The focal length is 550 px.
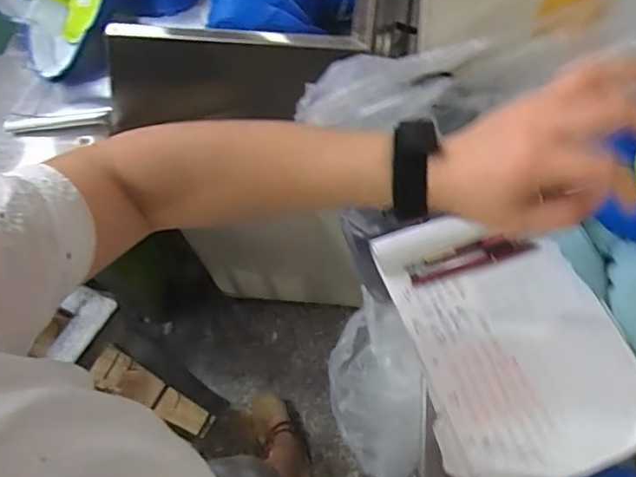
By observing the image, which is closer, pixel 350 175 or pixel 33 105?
pixel 350 175

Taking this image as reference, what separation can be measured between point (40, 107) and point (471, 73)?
0.746 meters

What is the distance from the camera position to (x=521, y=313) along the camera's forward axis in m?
0.539

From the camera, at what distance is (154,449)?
29.3cm

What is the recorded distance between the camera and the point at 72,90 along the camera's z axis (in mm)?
961

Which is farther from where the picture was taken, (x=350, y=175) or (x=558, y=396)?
(x=558, y=396)

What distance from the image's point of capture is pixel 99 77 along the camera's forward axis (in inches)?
37.23

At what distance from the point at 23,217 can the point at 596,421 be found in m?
0.483

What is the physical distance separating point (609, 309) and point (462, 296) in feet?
0.484

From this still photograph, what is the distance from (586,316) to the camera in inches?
20.50

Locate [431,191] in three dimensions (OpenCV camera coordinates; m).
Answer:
(0.071, -0.029, 0.339)

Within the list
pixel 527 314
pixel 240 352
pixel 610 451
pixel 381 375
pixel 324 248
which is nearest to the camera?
pixel 610 451

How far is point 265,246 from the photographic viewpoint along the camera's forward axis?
1.232 metres

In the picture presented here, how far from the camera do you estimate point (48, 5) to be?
1.048m

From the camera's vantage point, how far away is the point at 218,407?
1.231m

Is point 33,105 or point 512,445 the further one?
point 33,105

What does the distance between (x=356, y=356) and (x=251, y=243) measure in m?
0.380

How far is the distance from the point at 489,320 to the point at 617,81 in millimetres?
315

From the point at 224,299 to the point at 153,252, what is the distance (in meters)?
0.283

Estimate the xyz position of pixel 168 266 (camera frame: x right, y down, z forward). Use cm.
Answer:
(-35.7, 6.9, 135.1)

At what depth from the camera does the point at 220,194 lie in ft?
1.185

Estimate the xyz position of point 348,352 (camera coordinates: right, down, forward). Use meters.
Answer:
(0.055, 0.204, 0.975)

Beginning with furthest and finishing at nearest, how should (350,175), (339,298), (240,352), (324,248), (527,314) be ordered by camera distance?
(240,352)
(339,298)
(324,248)
(527,314)
(350,175)
